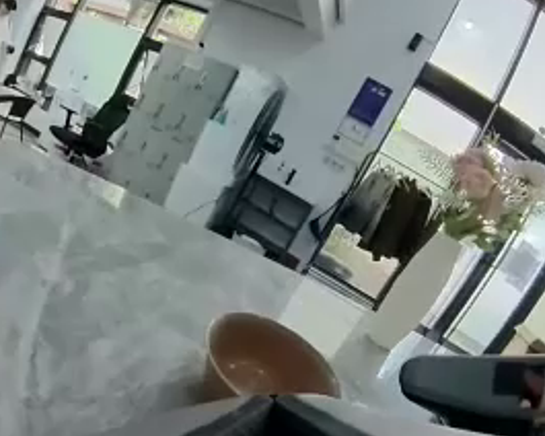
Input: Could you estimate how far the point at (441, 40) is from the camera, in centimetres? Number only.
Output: 317.8
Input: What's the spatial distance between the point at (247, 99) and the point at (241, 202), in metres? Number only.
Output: 1.081
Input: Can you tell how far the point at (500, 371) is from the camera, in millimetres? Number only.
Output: 147
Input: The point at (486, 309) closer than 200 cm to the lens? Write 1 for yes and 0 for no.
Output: 0
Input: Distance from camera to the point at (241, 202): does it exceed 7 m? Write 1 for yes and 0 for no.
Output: 0
